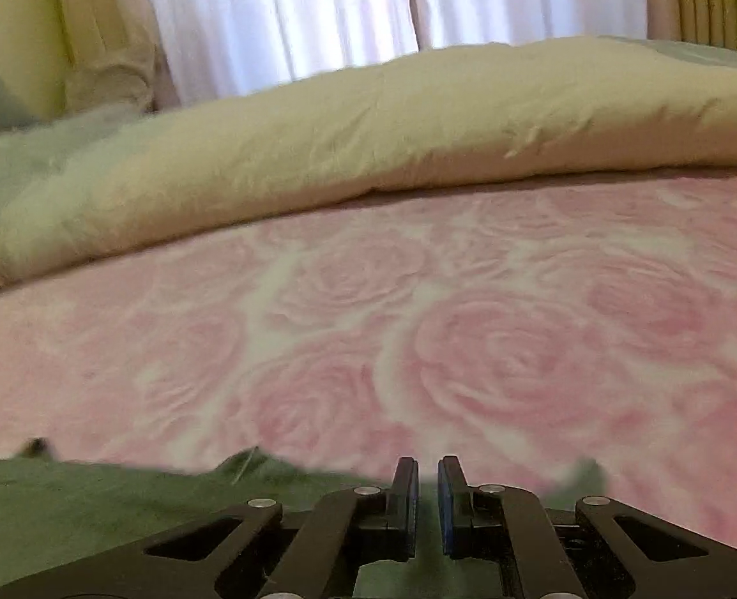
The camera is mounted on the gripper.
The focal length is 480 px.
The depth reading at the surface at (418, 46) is 1380 mm.
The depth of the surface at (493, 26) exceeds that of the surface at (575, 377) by 1099 mm.
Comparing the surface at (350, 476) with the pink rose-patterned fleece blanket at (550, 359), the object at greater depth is the pink rose-patterned fleece blanket at (550, 359).
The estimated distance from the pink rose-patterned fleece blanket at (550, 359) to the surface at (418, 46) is 1426 mm.
